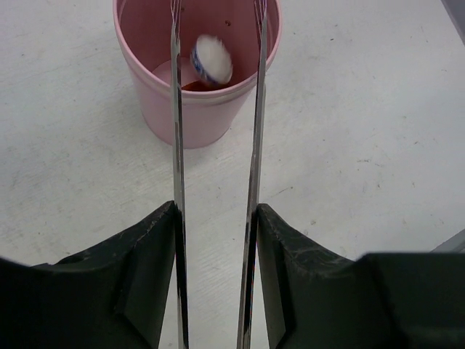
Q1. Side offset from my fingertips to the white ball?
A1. Left by 10 millimeters

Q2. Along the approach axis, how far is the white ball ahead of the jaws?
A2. Approximately 153 millimeters

